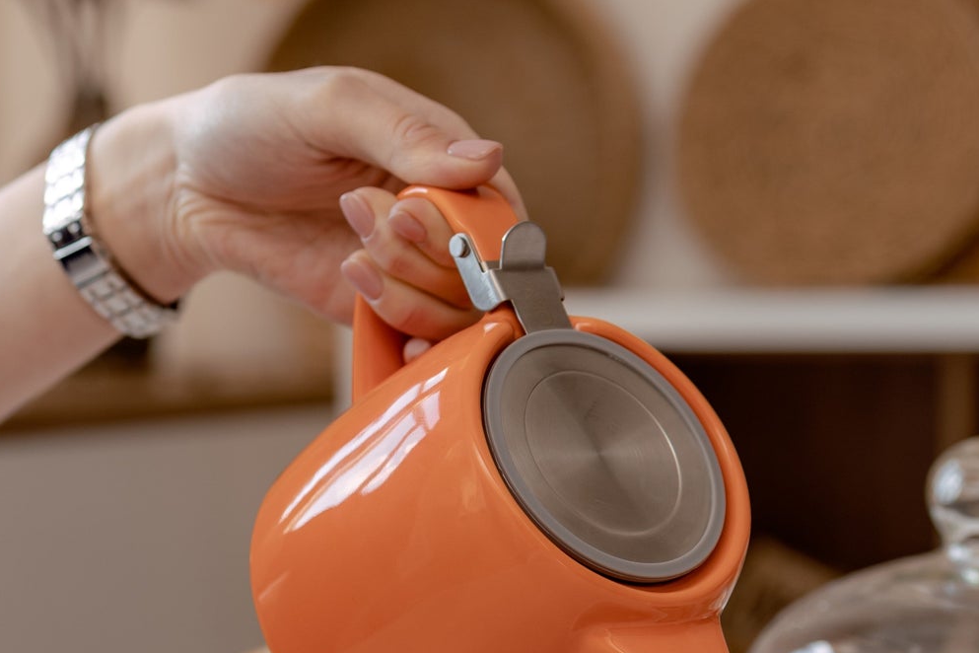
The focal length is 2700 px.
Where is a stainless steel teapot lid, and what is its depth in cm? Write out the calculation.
Location: (591, 430)
Edge pixels: (465, 236), (682, 572)
Apparent size = √((682 - 465)² + (572 - 236)²) = 400 px
Actual size ≈ 11.4 cm
Depth = focal length · actual size / apparent size = 2700 · 11.4 / 400 = 77.0 cm
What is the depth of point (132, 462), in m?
2.24
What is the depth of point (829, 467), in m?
2.27
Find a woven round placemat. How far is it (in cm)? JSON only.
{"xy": [498, 77], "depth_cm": 247.8}
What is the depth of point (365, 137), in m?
0.91
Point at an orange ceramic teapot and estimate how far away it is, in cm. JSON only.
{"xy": [504, 539], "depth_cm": 74.0}
